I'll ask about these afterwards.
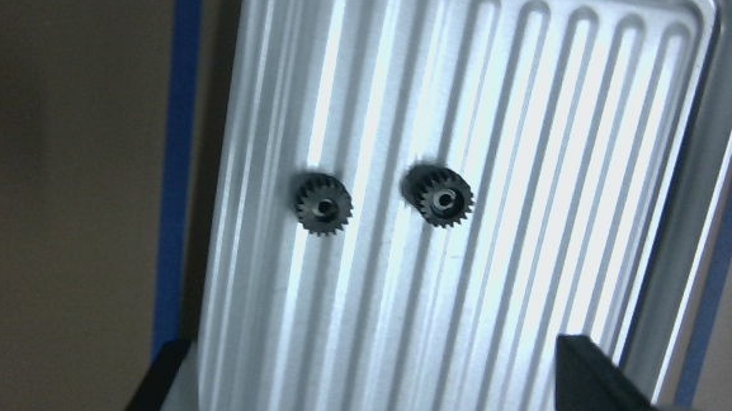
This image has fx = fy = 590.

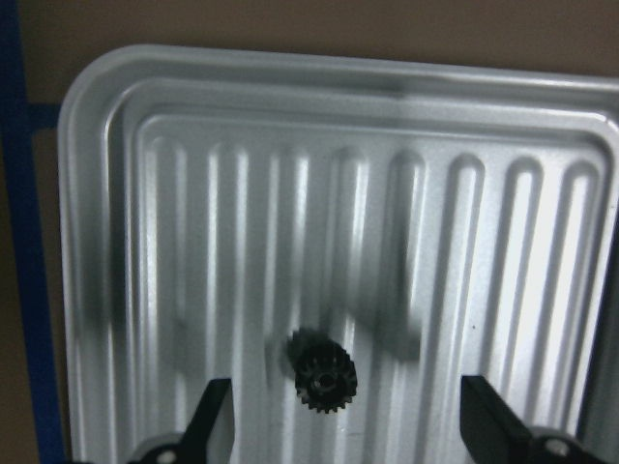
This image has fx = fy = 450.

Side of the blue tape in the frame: left.
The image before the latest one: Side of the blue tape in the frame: right.
